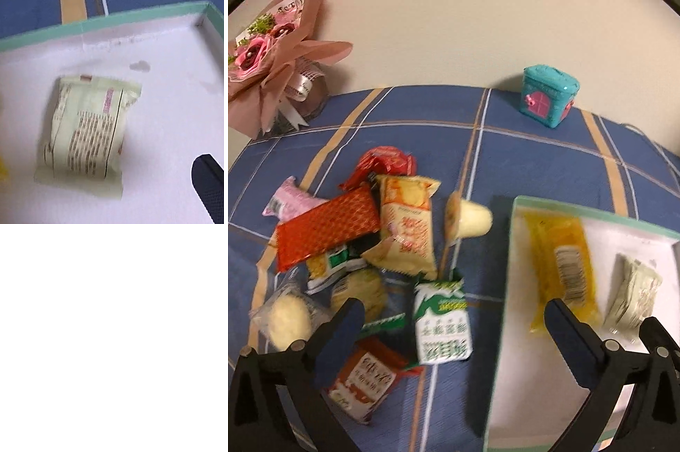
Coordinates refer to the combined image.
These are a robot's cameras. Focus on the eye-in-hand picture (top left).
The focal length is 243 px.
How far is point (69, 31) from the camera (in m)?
0.20
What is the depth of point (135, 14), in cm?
19.9
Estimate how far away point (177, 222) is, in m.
0.14
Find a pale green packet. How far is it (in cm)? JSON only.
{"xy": [89, 129], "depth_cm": 16.3}
